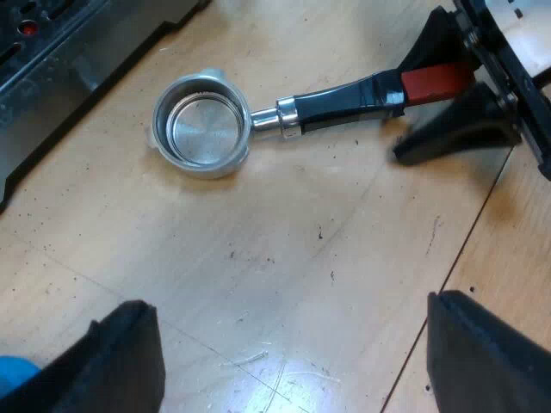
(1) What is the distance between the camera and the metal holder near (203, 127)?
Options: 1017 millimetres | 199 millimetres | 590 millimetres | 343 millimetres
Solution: 343 millimetres
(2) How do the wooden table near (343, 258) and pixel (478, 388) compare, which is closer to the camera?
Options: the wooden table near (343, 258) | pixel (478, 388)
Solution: pixel (478, 388)
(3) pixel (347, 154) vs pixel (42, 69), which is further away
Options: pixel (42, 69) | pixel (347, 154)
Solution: pixel (347, 154)
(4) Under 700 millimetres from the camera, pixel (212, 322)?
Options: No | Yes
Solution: Yes
